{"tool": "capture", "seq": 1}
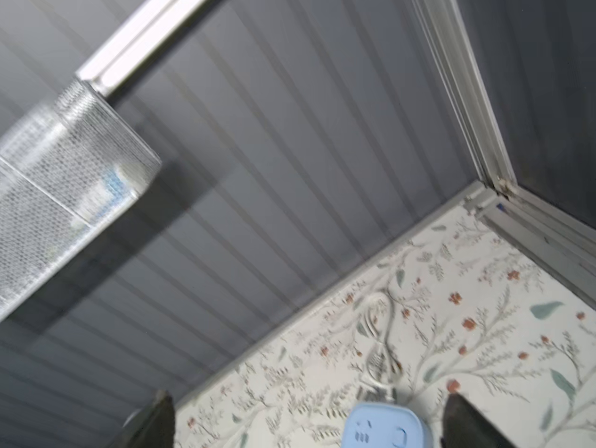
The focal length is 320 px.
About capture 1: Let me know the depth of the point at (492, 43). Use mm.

367

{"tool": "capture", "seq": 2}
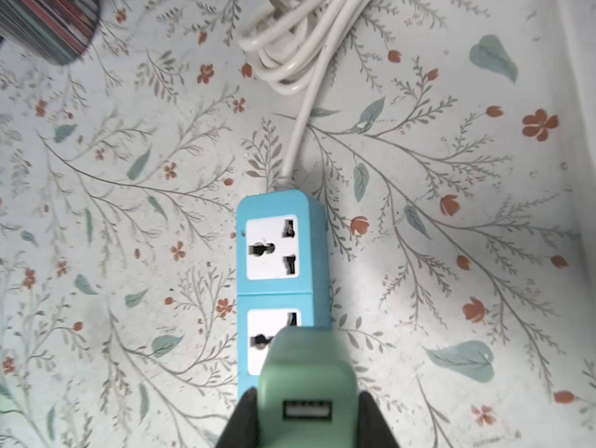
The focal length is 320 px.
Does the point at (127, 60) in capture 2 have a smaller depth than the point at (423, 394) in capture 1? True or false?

true

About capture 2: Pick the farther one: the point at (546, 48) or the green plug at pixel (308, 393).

point at (546, 48)

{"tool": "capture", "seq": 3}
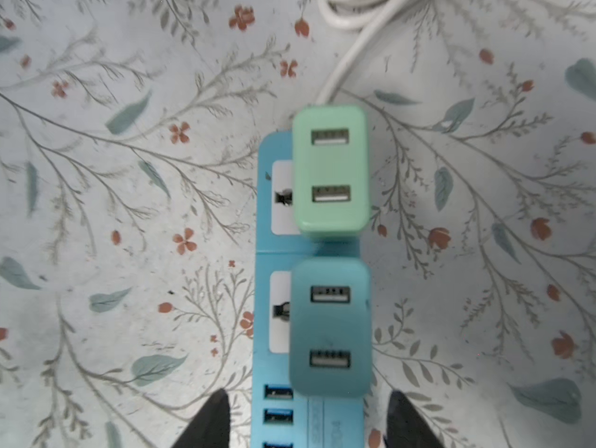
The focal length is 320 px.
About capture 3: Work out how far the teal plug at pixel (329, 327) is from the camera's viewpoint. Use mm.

97

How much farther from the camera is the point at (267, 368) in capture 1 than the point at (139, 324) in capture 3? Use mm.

376

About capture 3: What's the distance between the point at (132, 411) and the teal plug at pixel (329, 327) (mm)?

141

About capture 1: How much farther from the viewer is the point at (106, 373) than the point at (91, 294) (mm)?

88

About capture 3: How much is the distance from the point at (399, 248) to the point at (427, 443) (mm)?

111

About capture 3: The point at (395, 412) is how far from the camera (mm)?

83

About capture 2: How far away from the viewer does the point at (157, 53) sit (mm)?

287

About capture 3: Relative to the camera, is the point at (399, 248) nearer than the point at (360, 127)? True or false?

false

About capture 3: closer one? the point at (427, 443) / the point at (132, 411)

point at (427, 443)

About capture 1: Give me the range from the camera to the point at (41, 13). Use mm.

358

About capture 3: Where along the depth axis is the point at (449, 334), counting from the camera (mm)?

162

